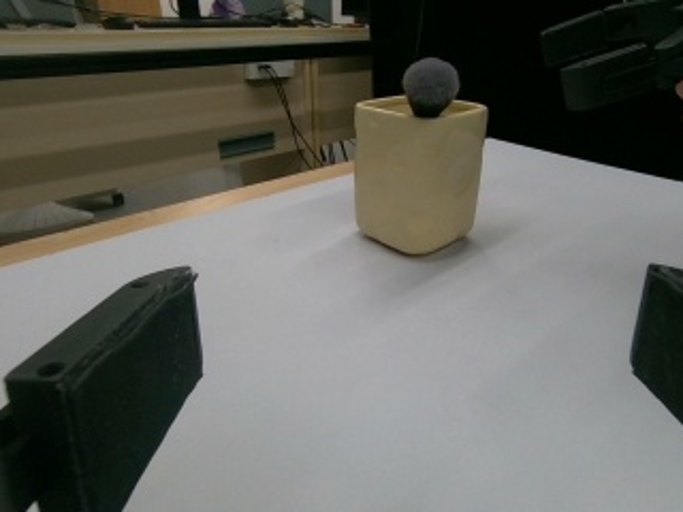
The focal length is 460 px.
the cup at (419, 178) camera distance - 33 centimetres
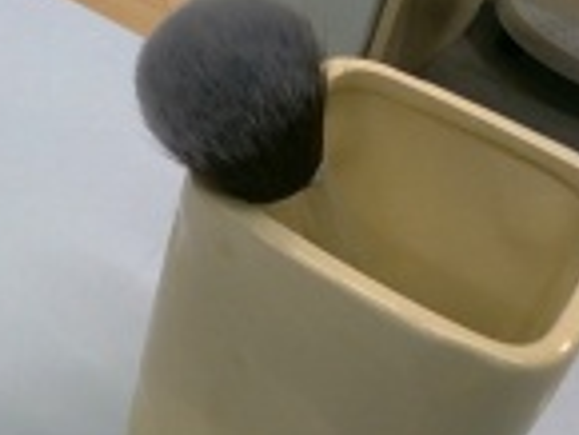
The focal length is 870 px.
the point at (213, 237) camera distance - 17 centimetres
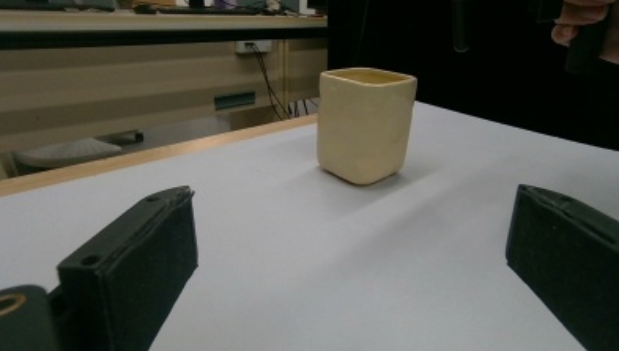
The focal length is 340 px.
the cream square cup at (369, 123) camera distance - 33 centimetres
